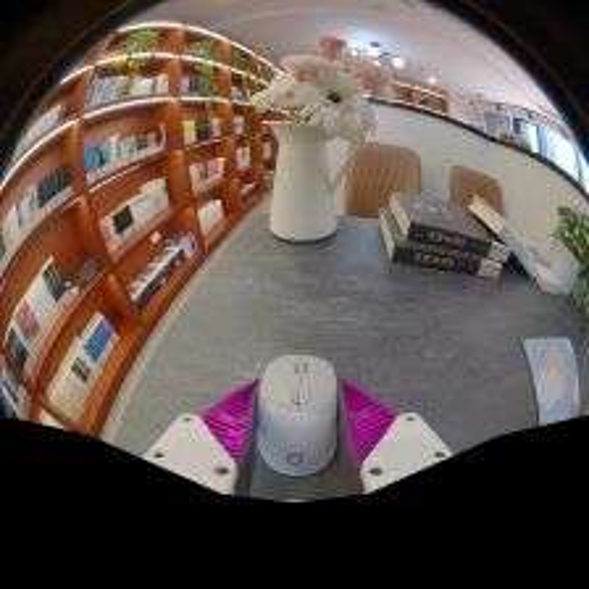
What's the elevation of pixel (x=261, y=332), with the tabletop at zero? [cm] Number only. 0.0
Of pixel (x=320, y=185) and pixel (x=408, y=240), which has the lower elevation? pixel (x=408, y=240)
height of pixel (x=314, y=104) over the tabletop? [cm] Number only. 23.0
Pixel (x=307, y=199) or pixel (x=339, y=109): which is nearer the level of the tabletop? pixel (x=307, y=199)
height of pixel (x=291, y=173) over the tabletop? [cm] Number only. 11.7
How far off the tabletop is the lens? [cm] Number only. 19.4
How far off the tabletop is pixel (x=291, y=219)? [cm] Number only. 4.1
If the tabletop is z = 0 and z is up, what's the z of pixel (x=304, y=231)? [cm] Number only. 2.2
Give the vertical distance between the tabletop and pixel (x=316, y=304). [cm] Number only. 0.0
